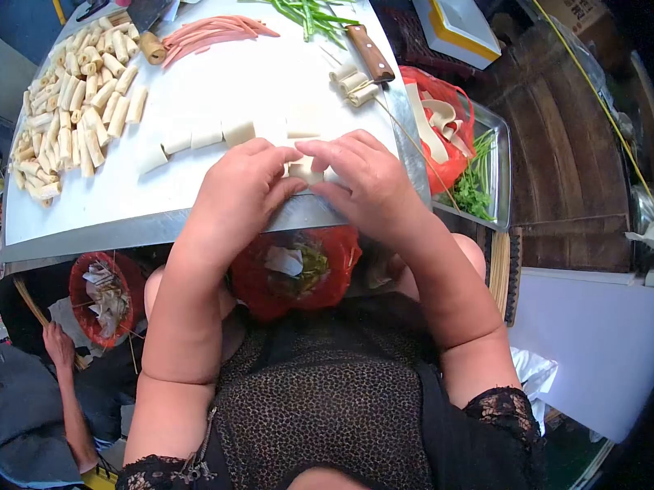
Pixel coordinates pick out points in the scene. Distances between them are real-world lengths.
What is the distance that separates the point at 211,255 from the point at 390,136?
25.0 cm

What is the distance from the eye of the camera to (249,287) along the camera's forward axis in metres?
0.54

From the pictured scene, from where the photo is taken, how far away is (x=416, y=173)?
0.30 m

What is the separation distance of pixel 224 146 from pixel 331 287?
16.10 inches

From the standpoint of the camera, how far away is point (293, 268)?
560 millimetres

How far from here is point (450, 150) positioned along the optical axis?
1.697 ft

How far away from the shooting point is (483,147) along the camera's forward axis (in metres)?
0.57

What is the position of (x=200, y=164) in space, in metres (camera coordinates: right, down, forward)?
(-0.148, -0.096, 0.257)

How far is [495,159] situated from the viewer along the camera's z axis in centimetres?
58.2

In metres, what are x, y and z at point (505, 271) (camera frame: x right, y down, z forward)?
(0.553, 0.086, 0.630)

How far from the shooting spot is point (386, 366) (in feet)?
0.85

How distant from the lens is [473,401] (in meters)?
0.18

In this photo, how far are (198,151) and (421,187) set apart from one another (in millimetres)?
276

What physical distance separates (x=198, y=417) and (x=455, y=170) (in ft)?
2.18

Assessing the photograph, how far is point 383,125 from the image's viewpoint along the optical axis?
291 millimetres

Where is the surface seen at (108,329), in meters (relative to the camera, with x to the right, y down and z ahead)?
(-0.577, 0.240, 0.454)

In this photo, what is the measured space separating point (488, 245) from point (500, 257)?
0.194 feet

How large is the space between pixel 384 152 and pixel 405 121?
114 millimetres
